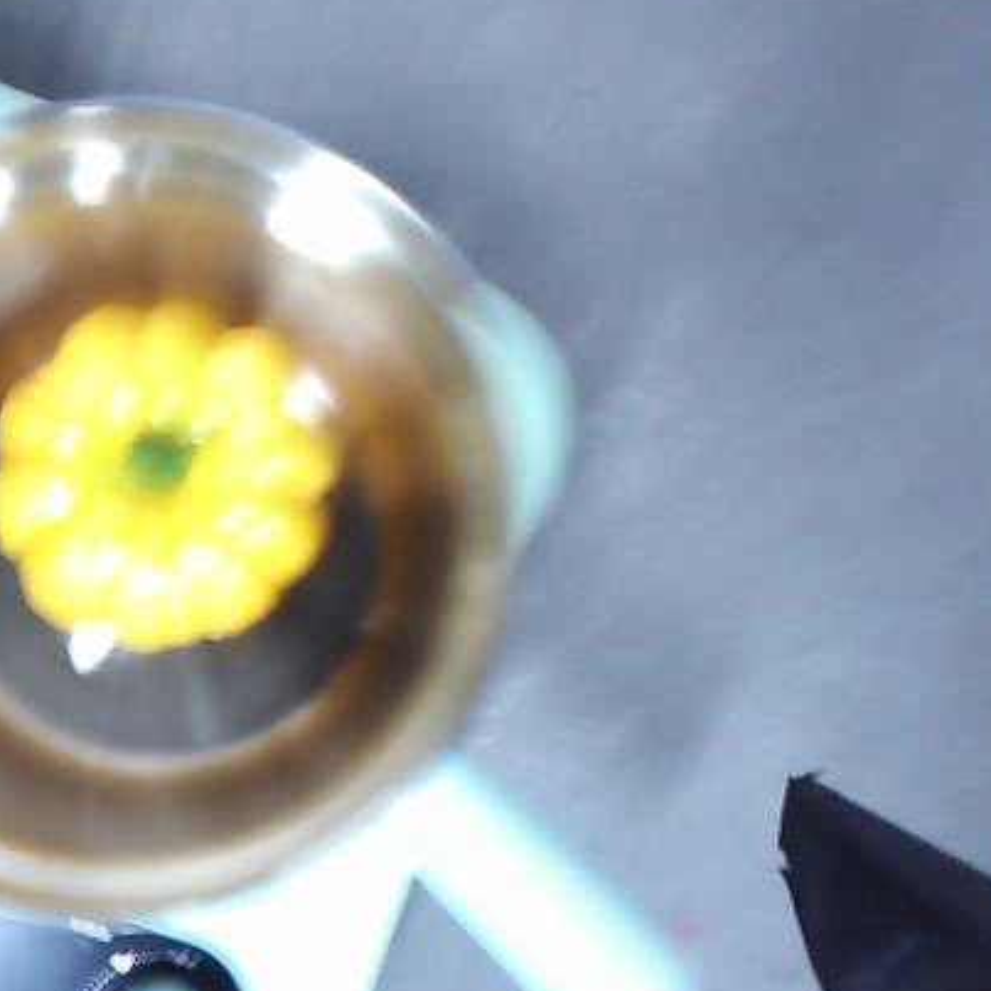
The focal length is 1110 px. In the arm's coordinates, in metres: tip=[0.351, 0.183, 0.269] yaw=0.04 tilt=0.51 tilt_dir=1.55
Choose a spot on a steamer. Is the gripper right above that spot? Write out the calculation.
Steamer: pixel (421, 677)
Where the gripper would land: (351, 769)
Error right in the picture ≈ 0.015 m
Error up in the picture ≈ 0.019 m
Picture right, in the arm's axes = (cos(yaw), sin(yaw)) = (cos(0.04), sin(0.04)) = (0.999, 0.040)
Picture up, in the arm's axes = (-sin(yaw), cos(yaw)) = (-0.040, 0.999)
Move = error right × picture right + error up × picture up = 0.015 × (0.999, 0.040) + 0.019 × (-0.040, 0.999) = (0.014, 0.020) m
New position = tip + move = (0.351, 0.183) + (0.014, 0.020) = (0.365, 0.203) m
Distance to move = √(0.014² + 0.020²) = 0.024 m
Lined up (within 0.02 m)? 0.024 ≥ 0.02, so no
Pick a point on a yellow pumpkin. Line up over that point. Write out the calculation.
Yellow pumpkin: pixel (161, 468)
Where the gripper would land: (351, 769)
Error right in the picture ≈ -0.042 m
Error up in the picture ≈ 0.066 m
Picture right, in the arm's axes = (cos(yaw), sin(yaw)) = (cos(0.04), sin(0.04)) = (0.999, 0.040)
Picture up, in the arm's axes = (-sin(yaw), cos(yaw)) = (-0.040, 0.999)
Move = error right × picture right + error up × picture up = -0.042 × (0.999, 0.040) + 0.066 × (-0.040, 0.999) = (-0.045, 0.064) m
New position = tip + move = (0.351, 0.183) + (-0.045, 0.064) = (0.306, 0.247) m
Distance to move = √((-0.045)² + 0.064²) = 0.078 m
Lined up to begin with (within 0.02 m)? 0.078 ≥ 0.02, so no
